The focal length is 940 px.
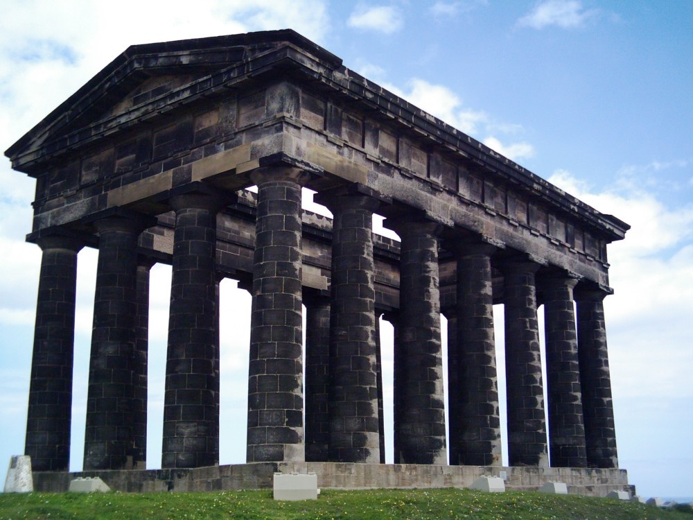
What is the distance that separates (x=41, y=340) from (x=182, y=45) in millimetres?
15828

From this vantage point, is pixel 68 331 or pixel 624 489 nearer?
pixel 68 331

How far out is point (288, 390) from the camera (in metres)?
35.3

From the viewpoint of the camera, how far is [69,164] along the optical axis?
154ft

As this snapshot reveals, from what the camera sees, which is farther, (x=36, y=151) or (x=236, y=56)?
(x=36, y=151)

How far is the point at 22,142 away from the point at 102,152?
227 inches

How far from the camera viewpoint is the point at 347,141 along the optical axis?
40906mm

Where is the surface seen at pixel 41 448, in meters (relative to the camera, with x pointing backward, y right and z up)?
(-43.84, -14.26, -8.79)

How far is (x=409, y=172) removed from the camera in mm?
44344

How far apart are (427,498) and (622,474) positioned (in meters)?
28.6

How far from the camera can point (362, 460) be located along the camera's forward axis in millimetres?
38000

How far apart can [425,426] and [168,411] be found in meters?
11.6

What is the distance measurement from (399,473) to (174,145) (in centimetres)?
1729

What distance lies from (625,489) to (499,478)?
19163mm

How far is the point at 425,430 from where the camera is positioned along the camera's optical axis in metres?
42.2

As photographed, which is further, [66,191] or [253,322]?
[66,191]

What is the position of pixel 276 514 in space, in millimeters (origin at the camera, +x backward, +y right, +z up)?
(-28703, -2151, -7768)

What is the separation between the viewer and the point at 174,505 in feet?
95.4

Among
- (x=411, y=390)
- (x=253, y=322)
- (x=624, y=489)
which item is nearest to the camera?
(x=253, y=322)

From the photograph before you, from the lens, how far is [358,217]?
41.0 meters

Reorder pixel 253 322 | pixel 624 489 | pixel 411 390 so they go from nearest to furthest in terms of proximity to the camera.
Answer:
pixel 253 322 → pixel 411 390 → pixel 624 489

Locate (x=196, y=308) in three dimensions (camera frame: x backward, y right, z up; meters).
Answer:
(-39.22, -6.27, -2.01)

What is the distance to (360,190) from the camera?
134ft
